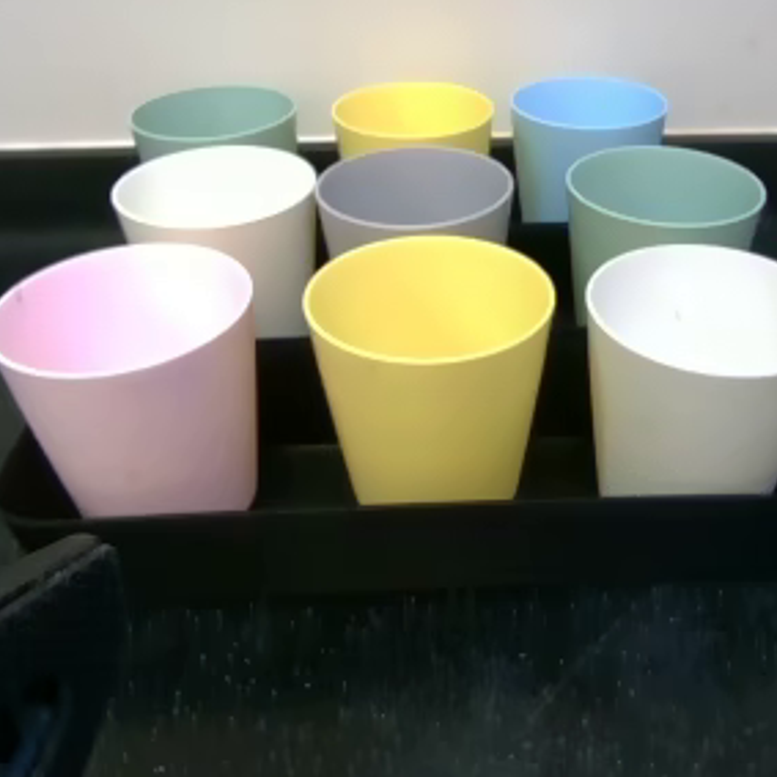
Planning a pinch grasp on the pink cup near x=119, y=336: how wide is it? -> 69 millimetres
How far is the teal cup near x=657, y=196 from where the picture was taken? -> 361 millimetres
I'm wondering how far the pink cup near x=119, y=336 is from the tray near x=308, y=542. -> 98 millimetres
